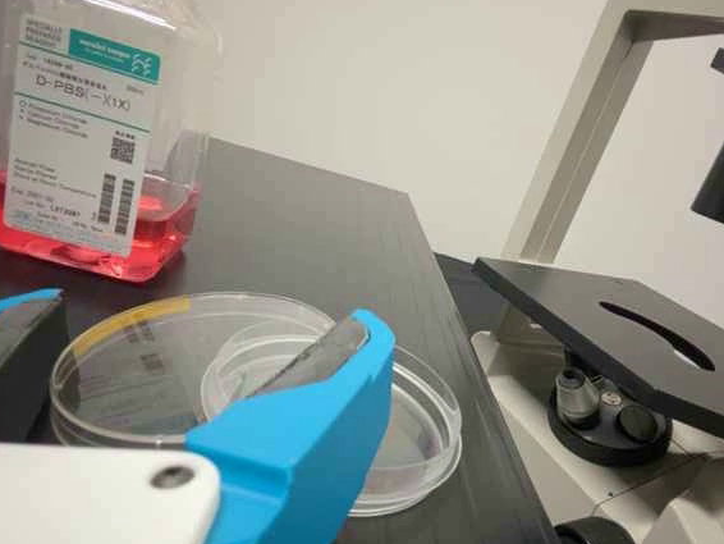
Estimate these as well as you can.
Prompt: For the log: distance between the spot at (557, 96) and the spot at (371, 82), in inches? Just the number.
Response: 13.4

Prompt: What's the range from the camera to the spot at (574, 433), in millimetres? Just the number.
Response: 352

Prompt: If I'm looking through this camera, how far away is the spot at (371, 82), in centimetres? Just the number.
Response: 102.2

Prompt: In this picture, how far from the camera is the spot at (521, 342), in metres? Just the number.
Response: 0.424

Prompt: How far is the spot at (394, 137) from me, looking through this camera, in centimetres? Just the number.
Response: 105.2

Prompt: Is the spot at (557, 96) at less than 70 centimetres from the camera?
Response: no

